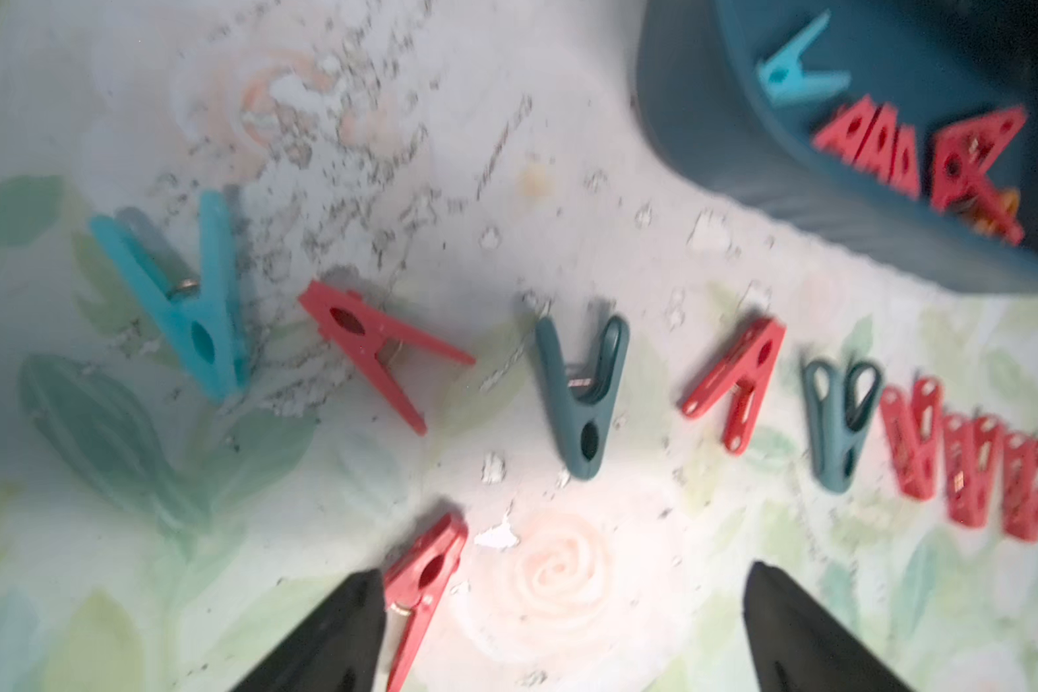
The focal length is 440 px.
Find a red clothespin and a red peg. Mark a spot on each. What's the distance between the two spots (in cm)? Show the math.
Red clothespin: at (355, 324), depth: about 13.9 cm
Red peg: at (1032, 454), depth: about 24.5 cm
Difference across the image: about 33.3 cm
Depth difference = 24.5 - 13.9 = 10.6 cm
Distance = sqrt(difference across the image^2 + depth difference^2) = sqrt(33.3^2 + 10.6^2) = 34.9 cm
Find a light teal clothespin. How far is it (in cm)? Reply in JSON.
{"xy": [192, 308], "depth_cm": 12.4}
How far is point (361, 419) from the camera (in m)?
0.148
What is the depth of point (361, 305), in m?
0.137
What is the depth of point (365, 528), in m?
0.148
